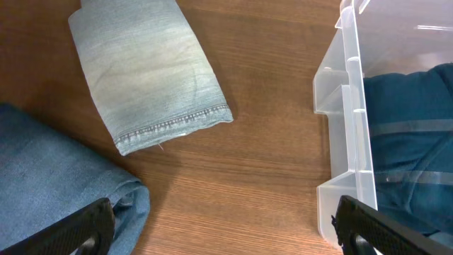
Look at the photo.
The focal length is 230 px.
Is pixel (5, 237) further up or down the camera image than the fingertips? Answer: down
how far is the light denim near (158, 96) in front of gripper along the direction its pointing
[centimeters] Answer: 21.1 cm
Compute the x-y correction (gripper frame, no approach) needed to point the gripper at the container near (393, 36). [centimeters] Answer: right: 20.4 cm and up: 5.1 cm
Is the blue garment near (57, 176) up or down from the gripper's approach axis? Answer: down
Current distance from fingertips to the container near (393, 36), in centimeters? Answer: 31.1 cm
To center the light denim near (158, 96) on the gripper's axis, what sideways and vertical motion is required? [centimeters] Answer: left: 8.8 cm and down: 2.1 cm
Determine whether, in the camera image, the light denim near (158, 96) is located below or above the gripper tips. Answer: above
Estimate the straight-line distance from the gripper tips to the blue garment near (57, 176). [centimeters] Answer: 23.9 cm
